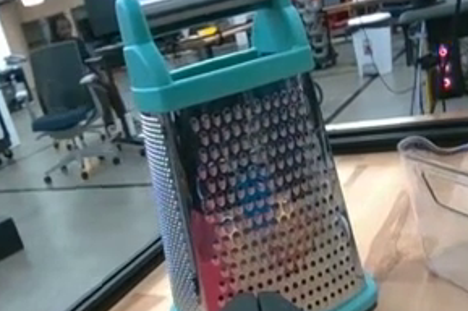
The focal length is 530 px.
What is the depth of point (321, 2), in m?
5.02
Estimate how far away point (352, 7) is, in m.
4.77
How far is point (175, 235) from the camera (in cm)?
34.9
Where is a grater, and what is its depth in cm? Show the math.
Position in the image: (246, 167)
Edges: (152, 181), (327, 139)
Size in pixels = √((327 - 152)² + (181 - 139)²) = 180 px
Physical size ≈ 11.8 cm
Distance = focal length × physical size / size in pixels = 530 × 11.8 / 180 = 34.7 cm
